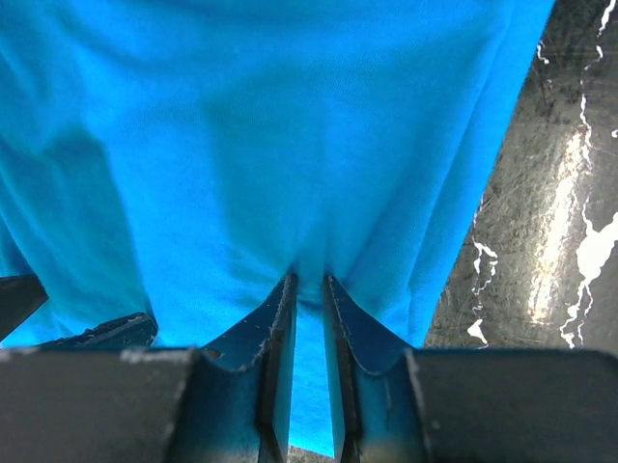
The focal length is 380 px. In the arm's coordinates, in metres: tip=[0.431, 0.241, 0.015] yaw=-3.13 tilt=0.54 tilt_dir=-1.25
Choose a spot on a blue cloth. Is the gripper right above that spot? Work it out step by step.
Blue cloth: pixel (200, 149)
Spot straight below the gripper: (308, 284)
Gap right in the picture ≈ -0.035 m
Gap up in the picture ≈ 0.053 m
Picture right, in the arm's axes = (cos(yaw), sin(yaw)) = (cos(-3.13), sin(-3.13)) = (-1.000, -0.012)
Picture up, in the arm's axes = (-sin(yaw), cos(yaw)) = (0.012, -1.000)
Move = gap right * picture right + gap up * picture up = -0.035 * (-1.000, -0.012) + 0.053 * (0.012, -1.000) = (0.036, -0.053) m
Target = tip + move = (0.431, 0.241) + (0.036, -0.053) = (0.467, 0.188) m
Distance to move = sqrt(0.036^2 + (-0.053)^2) = 0.064 m
Lined up (within 0.02 m)? 0.064 >= 0.02, so no
